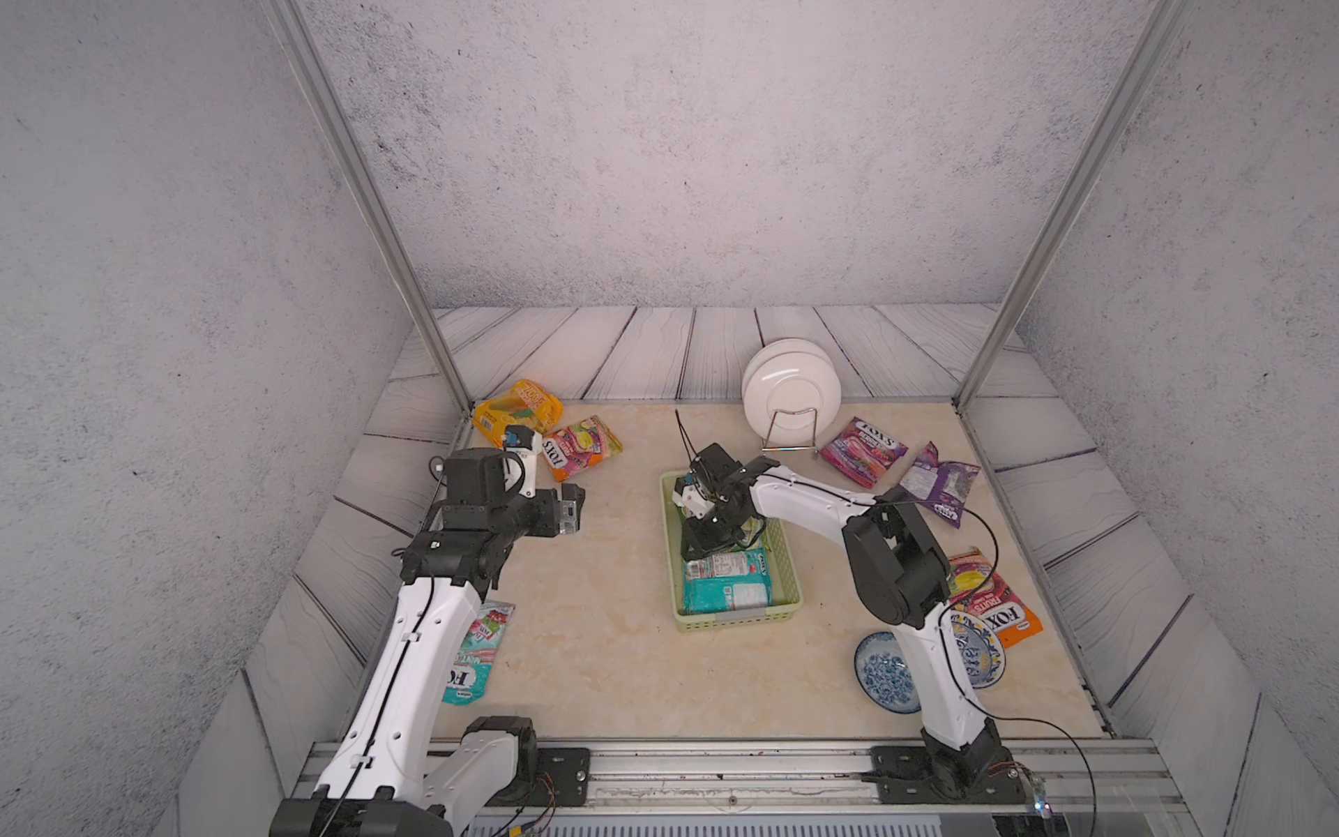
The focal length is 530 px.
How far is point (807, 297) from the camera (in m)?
1.055
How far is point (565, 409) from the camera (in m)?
1.220
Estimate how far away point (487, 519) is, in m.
0.570
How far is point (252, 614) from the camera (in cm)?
66.0
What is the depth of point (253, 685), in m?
0.663
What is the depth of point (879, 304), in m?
1.069
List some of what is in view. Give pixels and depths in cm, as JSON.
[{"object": "pink yellow Fox's candy bag", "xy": [568, 450], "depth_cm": 112.1}, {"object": "pink Fox's berries candy bag", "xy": [861, 453], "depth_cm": 111.0}, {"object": "white plate", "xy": [791, 387], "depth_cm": 104.0}, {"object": "yellow orange candy bag", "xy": [528, 405], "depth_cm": 117.4}, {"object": "teal red Fox's fruits bag", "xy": [471, 670], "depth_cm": 82.5}]
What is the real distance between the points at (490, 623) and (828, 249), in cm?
89.3
